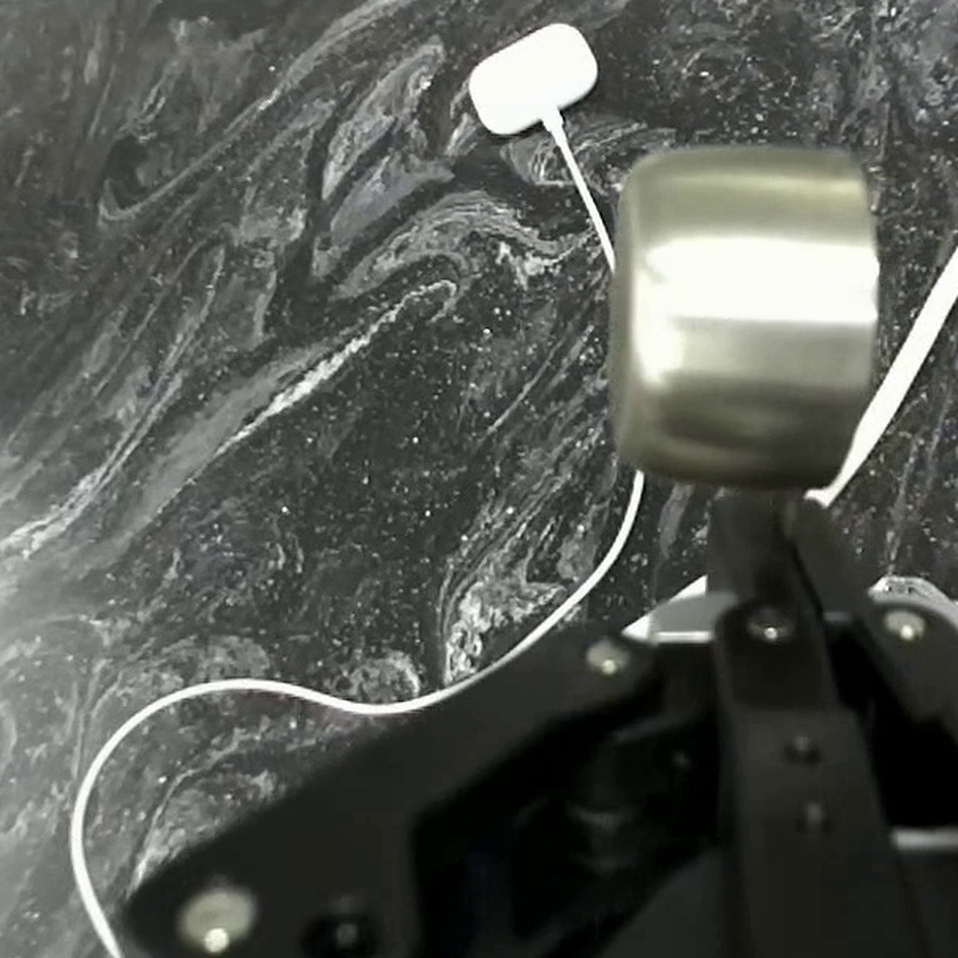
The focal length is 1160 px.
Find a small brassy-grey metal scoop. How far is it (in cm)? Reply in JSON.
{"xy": [746, 320], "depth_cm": 13.0}
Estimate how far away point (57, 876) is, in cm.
44.5
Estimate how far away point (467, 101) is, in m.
0.573
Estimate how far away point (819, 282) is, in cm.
13.0
